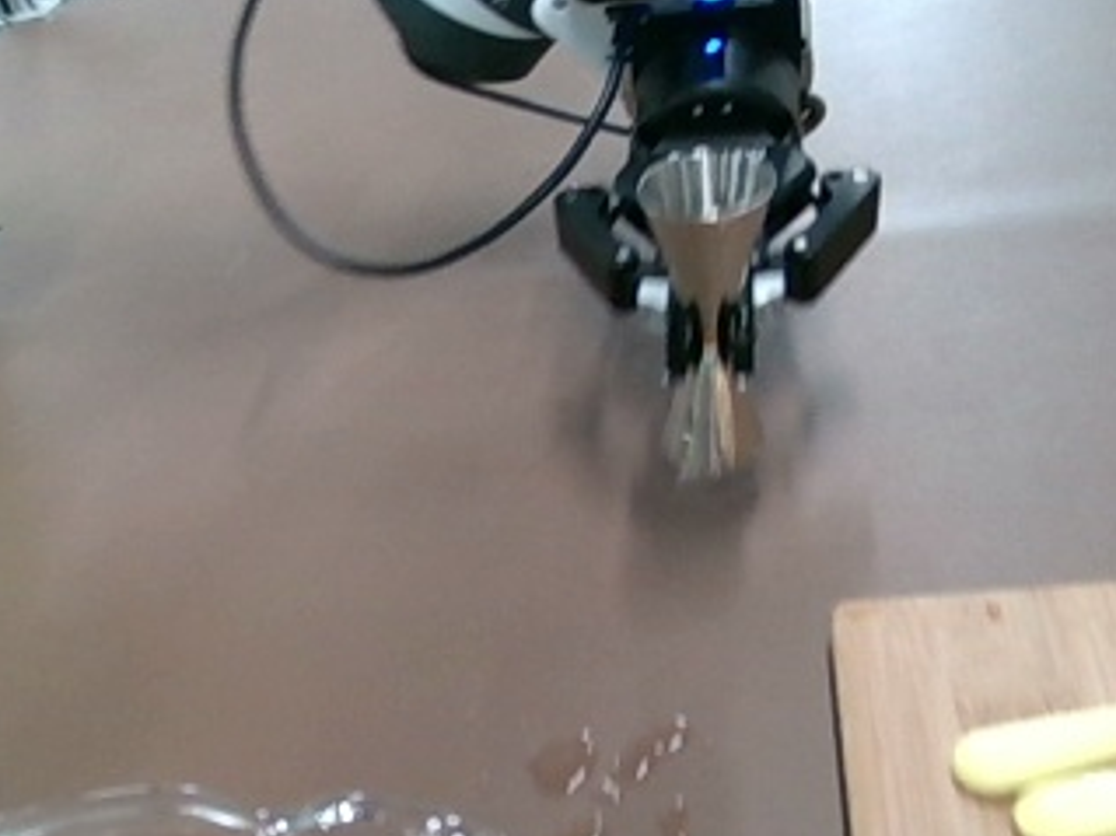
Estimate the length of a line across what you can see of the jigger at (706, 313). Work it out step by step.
Actual span ≈ 13.9 cm
Endpoints: (706, 145), (706, 477)
Span in the image = 477 − 145 = 332 px
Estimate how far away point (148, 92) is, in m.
1.194
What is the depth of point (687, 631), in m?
0.518
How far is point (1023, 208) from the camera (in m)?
0.676
